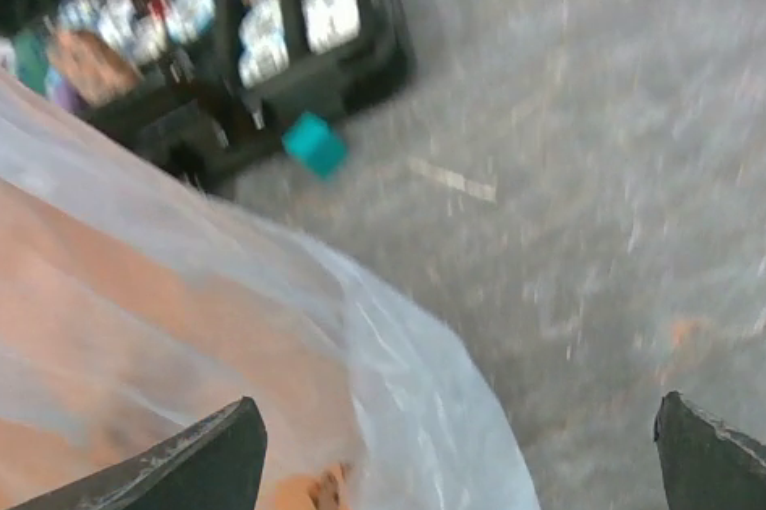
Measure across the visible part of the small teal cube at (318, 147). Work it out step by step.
Actual size: about 3.6 cm
Edge pixels: (294, 126), (338, 166)
Size in pixels = sqrt((338 - 294)^2 + (166 - 126)^2) = 59 px
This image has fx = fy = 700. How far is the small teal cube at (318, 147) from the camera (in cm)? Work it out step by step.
Distance = focal length * actual size / size in pixels = 700 * 3.6 / 59 = 42.7 cm
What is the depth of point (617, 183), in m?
0.366
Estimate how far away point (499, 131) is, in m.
0.411
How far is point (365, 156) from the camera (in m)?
0.445
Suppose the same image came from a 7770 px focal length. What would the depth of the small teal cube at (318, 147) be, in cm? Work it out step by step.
Distance = focal length * actual size / size in pixels = 7770 * 3.6 / 59 = 474.1 cm
